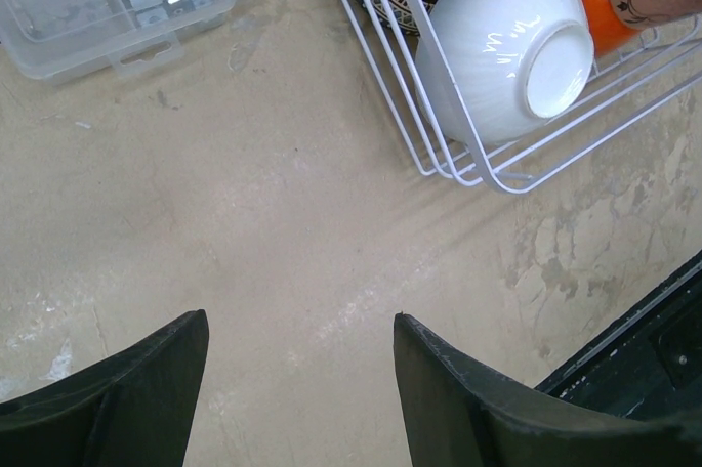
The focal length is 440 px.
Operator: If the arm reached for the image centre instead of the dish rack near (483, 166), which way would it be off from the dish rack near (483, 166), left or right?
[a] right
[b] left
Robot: [b] left
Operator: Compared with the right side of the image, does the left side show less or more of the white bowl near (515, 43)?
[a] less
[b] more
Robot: [a] less
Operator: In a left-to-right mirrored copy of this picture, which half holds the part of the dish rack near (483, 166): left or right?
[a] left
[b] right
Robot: [a] left
